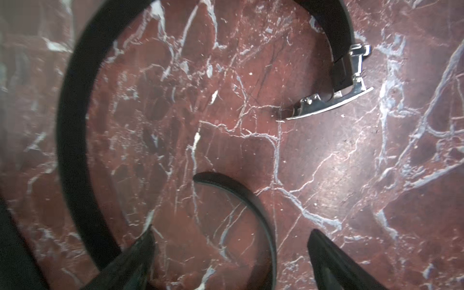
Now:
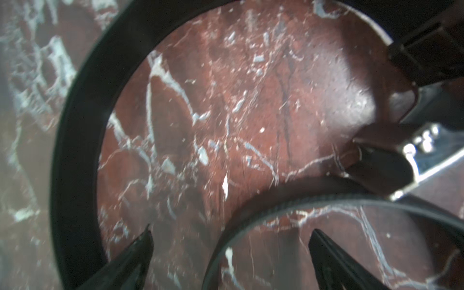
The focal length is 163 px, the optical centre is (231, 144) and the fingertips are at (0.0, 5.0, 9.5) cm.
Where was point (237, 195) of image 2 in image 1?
[218, 105]
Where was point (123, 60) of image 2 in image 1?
out of view
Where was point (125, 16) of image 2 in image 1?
out of view
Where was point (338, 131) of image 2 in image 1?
[288, 95]
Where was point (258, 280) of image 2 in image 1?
[206, 160]
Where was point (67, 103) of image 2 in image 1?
out of view
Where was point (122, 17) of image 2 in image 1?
out of view
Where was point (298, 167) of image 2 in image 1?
[259, 105]
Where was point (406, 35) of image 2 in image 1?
[337, 59]
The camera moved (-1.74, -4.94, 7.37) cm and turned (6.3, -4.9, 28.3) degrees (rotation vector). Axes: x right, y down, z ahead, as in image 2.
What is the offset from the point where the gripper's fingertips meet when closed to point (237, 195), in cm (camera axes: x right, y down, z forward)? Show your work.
Same point in image 1: (218, 105)
Lens distortion: small, but non-square pixels can throw off triangulation
Estimated depth ≈ 12.0 cm
Right of the camera ≈ 0.4 cm
Down from the camera ≈ 3.5 cm
Offset = (right, down, depth) - fingertips = (0.4, 3.5, 12.0) - (0.0, 5.0, 9.5) = (0.4, -1.5, 2.5) cm
Would the fingertips close on that exact spot? no
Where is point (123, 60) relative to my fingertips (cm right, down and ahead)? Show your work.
Same point in image 1: out of view, so can't triangulate
Estimated depth ≈ 11.9 cm
Right of the camera ≈ -7.9 cm
Down from the camera ≈ -5.8 cm
Offset = (right, down, depth) - fingertips = (-7.9, -5.8, 11.9) - (0.0, 5.0, 9.5) = (-7.9, -10.8, 2.4) cm
Would the fingertips close on that exact spot? no
